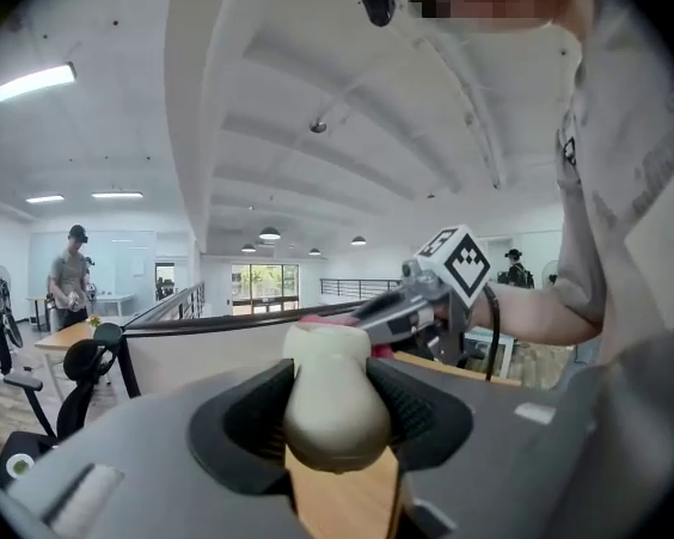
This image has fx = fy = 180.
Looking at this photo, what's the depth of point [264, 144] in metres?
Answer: 2.93 m
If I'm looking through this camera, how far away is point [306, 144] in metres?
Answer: 3.13 m
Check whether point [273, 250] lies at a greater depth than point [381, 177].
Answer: yes
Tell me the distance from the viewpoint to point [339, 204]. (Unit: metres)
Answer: 5.61 m
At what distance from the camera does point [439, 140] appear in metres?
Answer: 2.87 m
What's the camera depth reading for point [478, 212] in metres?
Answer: 4.60 m
